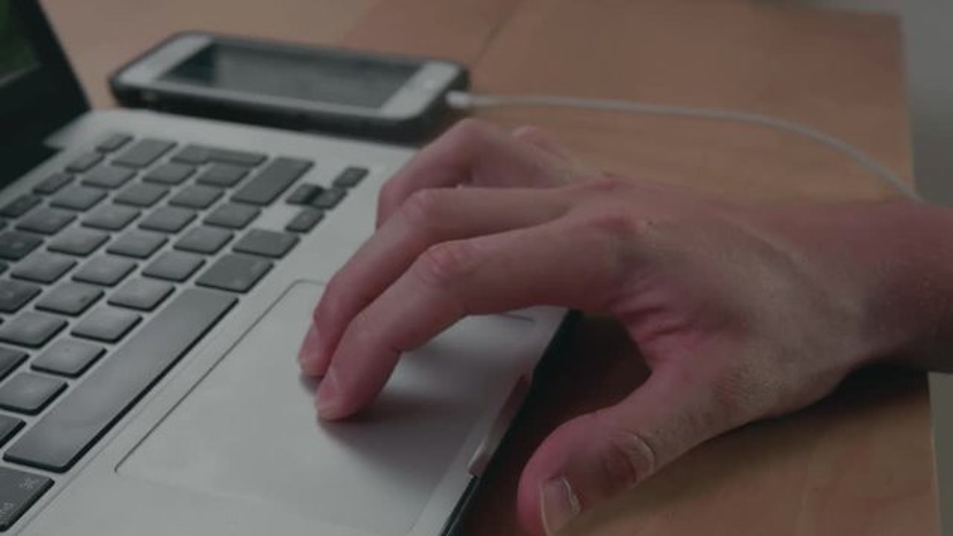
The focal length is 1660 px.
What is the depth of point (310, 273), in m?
0.47
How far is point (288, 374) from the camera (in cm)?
43.5
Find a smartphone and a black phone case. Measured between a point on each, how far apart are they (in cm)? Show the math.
Smartphone: at (291, 85), depth ≈ 58.0 cm
Black phone case: at (285, 118), depth ≈ 56.0 cm
Offset in the image plane ≈ 1.3 cm
Depth offset = 58.0 - 56.0 = 2.0 cm
Total distance = √(offset in the image plane² + depth offset²) = √(1.3² + 2.0²) = 2.4 cm
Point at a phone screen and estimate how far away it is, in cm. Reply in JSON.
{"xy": [295, 73], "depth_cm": 59.0}
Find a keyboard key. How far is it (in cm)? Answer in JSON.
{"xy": [218, 155], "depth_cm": 52.8}
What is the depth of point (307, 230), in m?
0.49
